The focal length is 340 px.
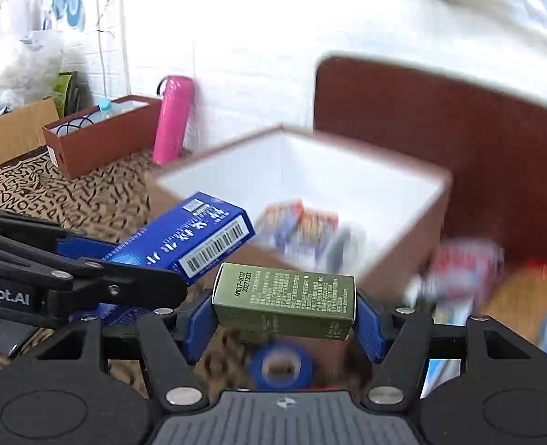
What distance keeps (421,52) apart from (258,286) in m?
0.405

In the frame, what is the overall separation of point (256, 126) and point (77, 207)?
0.385m

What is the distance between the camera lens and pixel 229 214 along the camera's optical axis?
0.616 feet

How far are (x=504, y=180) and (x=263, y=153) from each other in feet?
1.239

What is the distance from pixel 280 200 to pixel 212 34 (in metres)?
0.365

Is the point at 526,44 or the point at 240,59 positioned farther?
the point at 240,59

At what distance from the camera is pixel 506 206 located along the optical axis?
37.0 centimetres

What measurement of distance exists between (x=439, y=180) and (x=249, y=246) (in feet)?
0.908

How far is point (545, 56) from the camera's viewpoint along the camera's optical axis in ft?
0.900

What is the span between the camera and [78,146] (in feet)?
2.209

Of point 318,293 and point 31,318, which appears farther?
point 318,293

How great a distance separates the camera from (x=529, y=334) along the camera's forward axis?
0.236 meters

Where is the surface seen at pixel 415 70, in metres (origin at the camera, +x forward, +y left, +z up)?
(0.386, -0.182, 0.196)

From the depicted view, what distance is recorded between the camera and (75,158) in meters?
0.679

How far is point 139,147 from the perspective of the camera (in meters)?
0.809

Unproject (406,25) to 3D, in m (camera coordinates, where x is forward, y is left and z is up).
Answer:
(0.378, -0.175, 0.261)

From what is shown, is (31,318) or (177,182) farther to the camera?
(177,182)

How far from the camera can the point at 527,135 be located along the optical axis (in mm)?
317

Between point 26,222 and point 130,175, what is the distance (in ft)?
1.851

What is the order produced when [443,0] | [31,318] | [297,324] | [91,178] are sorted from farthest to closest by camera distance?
[91,178] > [443,0] > [297,324] > [31,318]

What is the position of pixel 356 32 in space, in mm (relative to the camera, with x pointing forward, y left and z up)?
(430, -117, 273)

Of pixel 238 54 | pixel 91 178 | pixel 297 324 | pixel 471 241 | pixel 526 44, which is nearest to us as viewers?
pixel 297 324

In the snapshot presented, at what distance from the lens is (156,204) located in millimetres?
424
